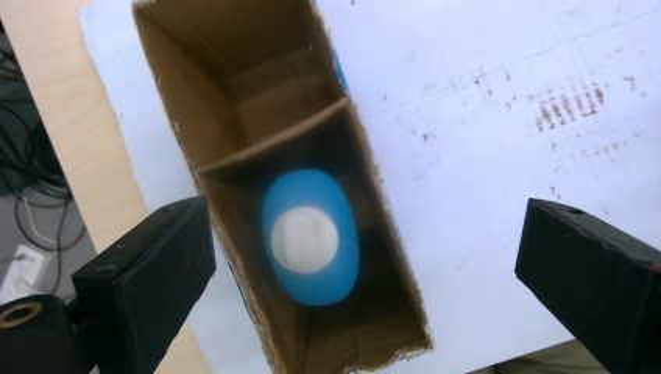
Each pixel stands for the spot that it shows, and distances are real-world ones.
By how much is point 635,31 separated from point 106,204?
59.1 cm

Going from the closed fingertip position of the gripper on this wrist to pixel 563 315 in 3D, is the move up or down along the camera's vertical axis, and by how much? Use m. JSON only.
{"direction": "down", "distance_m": 0.024}

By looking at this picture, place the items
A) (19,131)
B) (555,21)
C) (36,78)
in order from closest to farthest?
(555,21)
(36,78)
(19,131)

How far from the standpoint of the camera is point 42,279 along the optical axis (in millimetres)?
1082

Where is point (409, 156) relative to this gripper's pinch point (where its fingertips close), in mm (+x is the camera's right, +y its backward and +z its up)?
(73, -239, 40)

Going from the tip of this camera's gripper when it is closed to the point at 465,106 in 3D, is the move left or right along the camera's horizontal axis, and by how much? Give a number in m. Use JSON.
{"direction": "right", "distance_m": 0.130}

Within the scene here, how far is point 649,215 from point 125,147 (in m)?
0.563

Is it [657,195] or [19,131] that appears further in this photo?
[19,131]

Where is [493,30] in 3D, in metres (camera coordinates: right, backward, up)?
(0.166, -0.342, 0.160)

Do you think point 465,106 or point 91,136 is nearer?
point 465,106

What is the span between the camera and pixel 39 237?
1.071 metres

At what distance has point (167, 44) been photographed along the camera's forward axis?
9.13 inches

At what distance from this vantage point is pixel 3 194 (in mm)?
1058

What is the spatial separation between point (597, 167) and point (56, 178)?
52.57 inches

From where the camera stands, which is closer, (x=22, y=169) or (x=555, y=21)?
(x=555, y=21)

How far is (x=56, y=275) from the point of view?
108.1 centimetres

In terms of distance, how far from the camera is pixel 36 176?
1.051 metres

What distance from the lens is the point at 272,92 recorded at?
0.350 meters

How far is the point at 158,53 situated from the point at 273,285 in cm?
17.1

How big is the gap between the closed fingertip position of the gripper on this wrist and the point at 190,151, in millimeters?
126

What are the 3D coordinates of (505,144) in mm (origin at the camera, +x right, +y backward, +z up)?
(182, -349, 45)

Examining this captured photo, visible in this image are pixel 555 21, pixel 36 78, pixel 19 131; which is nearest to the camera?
pixel 555 21

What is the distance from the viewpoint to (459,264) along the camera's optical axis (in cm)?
35.9

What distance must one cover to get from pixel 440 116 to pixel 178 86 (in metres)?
0.249

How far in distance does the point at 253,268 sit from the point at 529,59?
336 mm

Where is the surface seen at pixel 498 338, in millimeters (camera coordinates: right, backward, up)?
(181, -362, -163)

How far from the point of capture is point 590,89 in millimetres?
343
